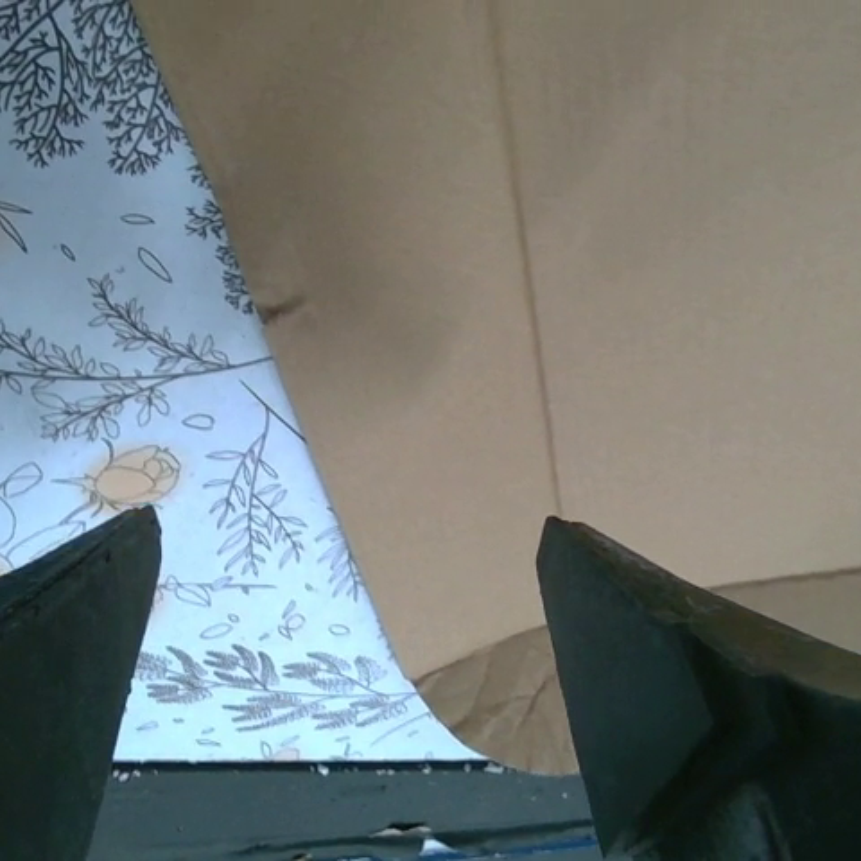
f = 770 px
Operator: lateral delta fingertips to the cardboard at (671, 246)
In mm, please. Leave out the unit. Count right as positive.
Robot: 71
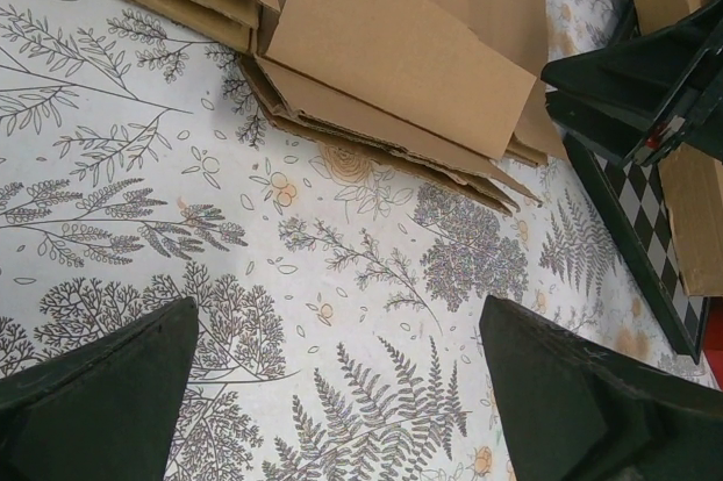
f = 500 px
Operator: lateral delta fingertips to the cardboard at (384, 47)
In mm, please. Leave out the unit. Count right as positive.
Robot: 21
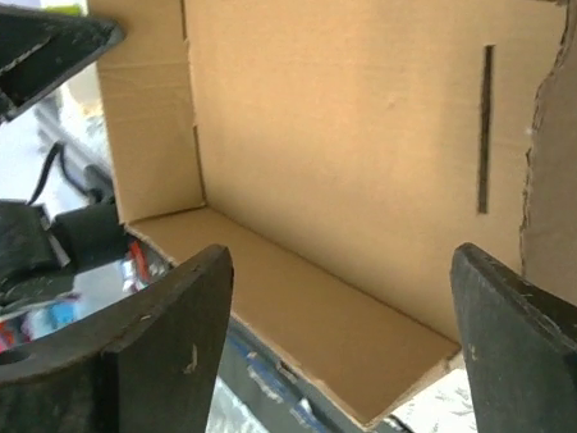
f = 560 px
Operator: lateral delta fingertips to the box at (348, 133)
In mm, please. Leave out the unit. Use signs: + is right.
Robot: 3
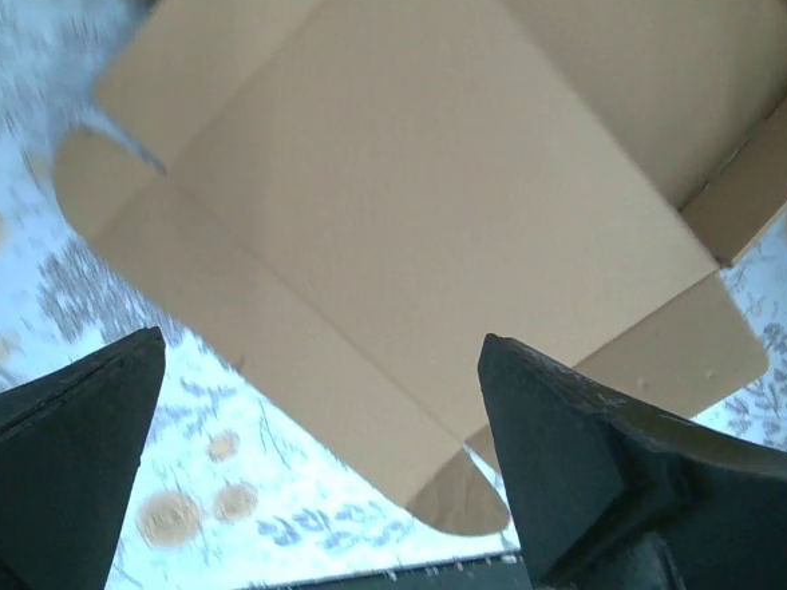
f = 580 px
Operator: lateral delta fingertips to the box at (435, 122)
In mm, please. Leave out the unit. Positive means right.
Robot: 58
